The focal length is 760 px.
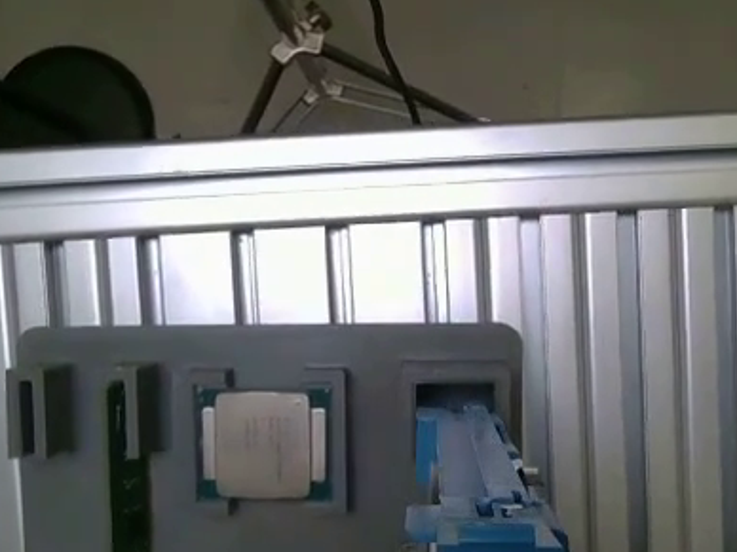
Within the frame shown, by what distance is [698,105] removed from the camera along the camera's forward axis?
3.573ft

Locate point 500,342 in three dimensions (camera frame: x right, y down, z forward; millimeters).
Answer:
(53, 27, 299)

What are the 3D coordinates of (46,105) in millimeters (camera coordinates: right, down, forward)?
(-436, -230, 1069)

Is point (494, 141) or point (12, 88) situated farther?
point (12, 88)

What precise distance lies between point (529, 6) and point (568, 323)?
91.8 cm

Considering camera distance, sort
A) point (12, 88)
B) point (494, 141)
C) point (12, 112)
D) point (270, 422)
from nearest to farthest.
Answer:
point (270, 422) < point (494, 141) < point (12, 88) < point (12, 112)

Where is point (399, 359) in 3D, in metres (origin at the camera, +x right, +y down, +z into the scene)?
(0.013, 0.034, 0.300)

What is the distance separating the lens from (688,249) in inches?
12.04

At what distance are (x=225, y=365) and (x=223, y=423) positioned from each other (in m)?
0.025

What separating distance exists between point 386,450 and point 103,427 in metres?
0.108

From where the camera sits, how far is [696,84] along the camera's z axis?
3.579 ft

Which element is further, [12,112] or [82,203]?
[12,112]

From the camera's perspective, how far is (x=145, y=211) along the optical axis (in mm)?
318

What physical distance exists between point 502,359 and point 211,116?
0.920 m

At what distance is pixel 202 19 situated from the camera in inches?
44.91

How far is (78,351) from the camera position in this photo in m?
0.307

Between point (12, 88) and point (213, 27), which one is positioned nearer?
point (12, 88)

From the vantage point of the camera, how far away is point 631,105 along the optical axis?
1094mm

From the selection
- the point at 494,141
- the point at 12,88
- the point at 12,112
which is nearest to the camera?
the point at 494,141

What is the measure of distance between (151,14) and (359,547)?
1.028 meters

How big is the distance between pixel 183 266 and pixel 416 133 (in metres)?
0.111

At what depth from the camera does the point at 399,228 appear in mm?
313

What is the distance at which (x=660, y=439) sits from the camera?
11.84 inches
